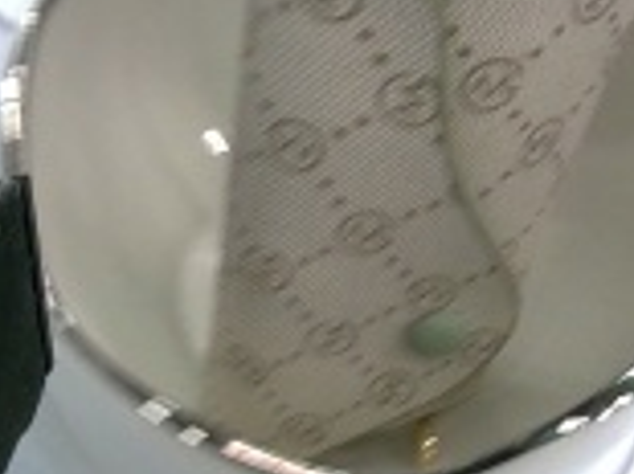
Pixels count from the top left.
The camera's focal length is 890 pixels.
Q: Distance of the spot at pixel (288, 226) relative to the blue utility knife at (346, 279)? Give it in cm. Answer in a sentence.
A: I don't see a blue utility knife.
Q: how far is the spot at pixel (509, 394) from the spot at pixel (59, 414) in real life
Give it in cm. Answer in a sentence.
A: The direct distance between the spot at pixel (59, 414) and the spot at pixel (509, 394) works out to 9.9 cm.
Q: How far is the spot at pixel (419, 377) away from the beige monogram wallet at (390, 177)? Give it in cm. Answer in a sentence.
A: Measured in 3D, the distance from the spot at pixel (419, 377) to the beige monogram wallet at (390, 177) is 4.4 cm.
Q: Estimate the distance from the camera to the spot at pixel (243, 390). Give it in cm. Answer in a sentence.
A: The spot at pixel (243, 390) lies at roughly 16.3 cm from the camera.
